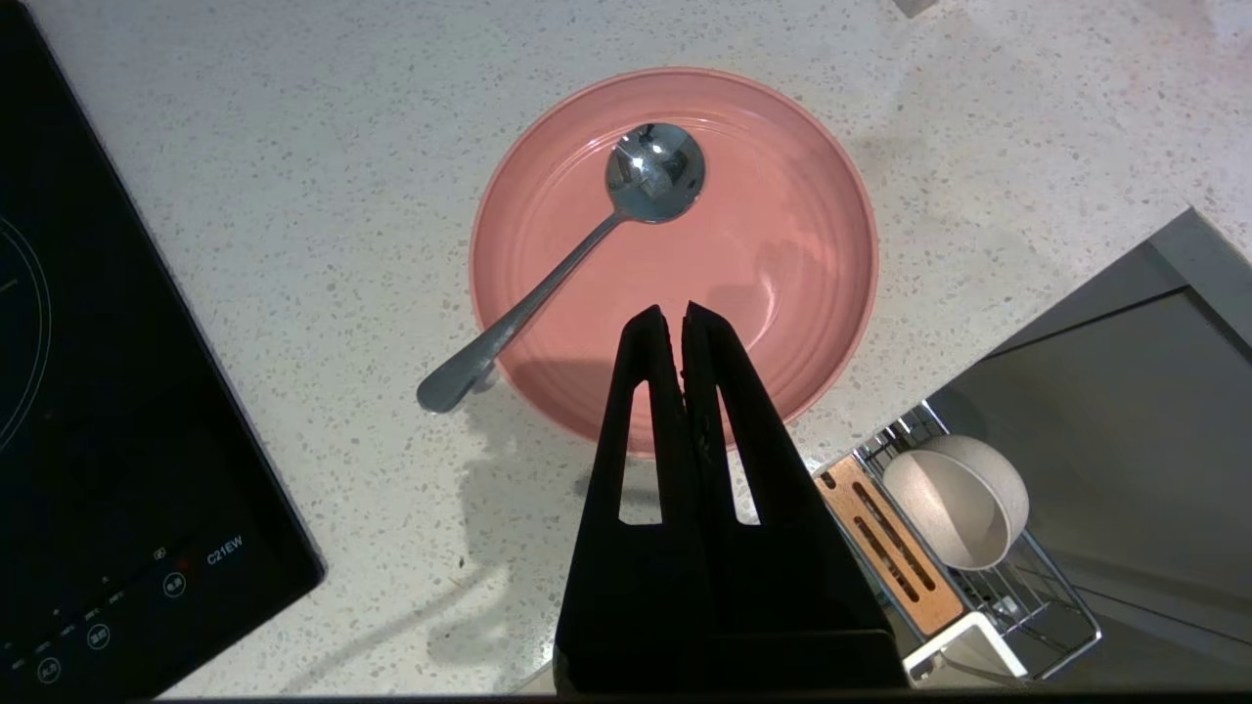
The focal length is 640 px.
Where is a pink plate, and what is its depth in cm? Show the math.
Location: (752, 204)
Edges: (470, 270), (874, 228)
Size in pixels = √((874 − 470)² + (270 − 228)²) = 406 px
Real size ≈ 19.7 cm
Depth = focal length × real size ÷ size in pixels = 640 × 19.7 ÷ 406 = 31.1 cm
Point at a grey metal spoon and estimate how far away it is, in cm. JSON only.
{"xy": [558, 282], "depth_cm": 33.2}
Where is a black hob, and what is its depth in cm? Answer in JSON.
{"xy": [97, 390], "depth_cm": 36.8}
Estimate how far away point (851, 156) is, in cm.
33.1
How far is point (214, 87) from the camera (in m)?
0.406
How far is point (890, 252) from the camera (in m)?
0.319
